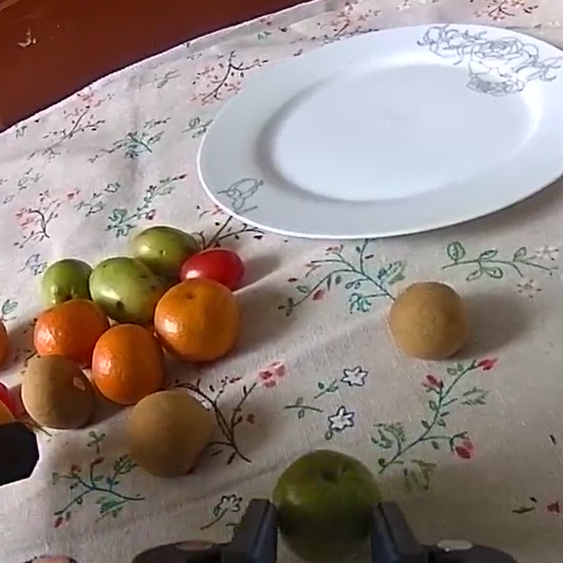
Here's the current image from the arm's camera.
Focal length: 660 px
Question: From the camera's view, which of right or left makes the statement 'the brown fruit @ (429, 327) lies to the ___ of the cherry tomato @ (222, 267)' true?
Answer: right

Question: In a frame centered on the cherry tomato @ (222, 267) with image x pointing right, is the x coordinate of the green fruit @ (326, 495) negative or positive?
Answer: positive

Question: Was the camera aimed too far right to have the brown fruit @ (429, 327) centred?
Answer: no

